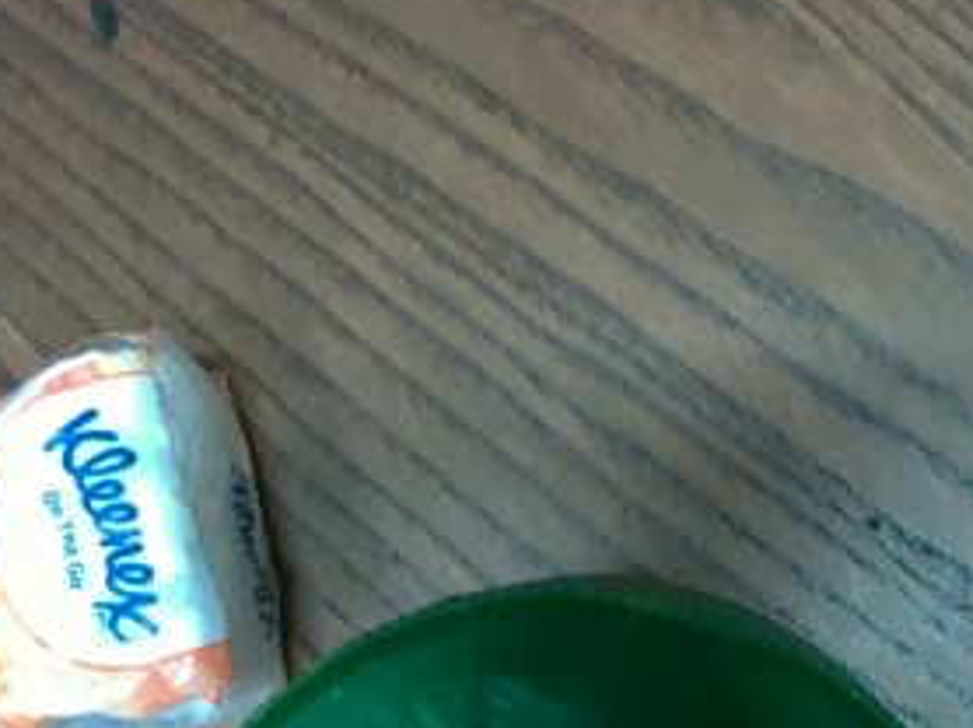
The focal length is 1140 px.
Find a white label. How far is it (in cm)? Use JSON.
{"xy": [89, 523], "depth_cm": 14.0}
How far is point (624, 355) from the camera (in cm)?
16.7
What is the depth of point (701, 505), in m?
0.165
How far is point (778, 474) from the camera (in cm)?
16.4
